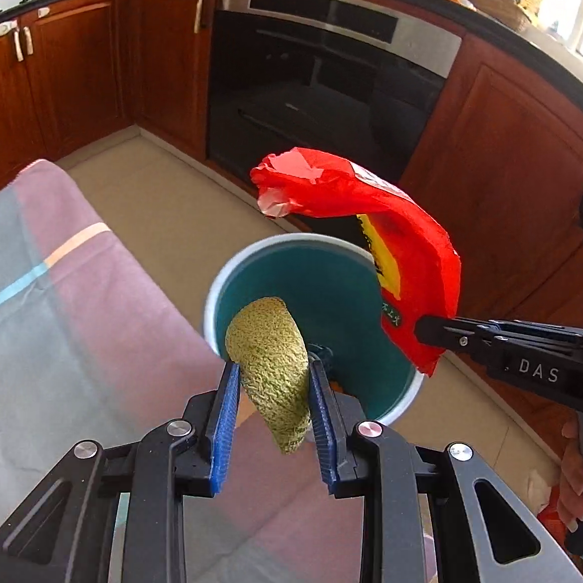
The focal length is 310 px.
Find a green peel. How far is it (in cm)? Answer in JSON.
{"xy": [273, 351], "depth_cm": 11.9}
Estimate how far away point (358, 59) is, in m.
0.434
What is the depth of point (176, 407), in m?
0.181
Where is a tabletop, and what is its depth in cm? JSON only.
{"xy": [30, 321], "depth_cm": 19.3}
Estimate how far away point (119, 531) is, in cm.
12.9
